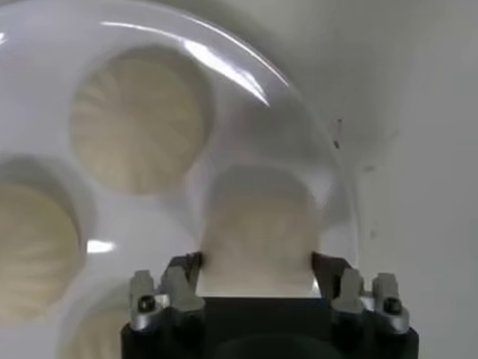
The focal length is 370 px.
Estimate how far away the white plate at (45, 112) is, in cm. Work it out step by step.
True size ~ 17.8 cm
Edges: (5, 7), (114, 288)
Apparent size = sqrt((114 - 5)**2 + (288 - 7)**2) = 301 px
Distance = focal length * true size / apparent size = 370 * 17.8 / 301 = 21.9 cm
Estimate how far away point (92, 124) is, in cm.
22.4
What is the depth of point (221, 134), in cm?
24.4
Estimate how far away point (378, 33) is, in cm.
27.0
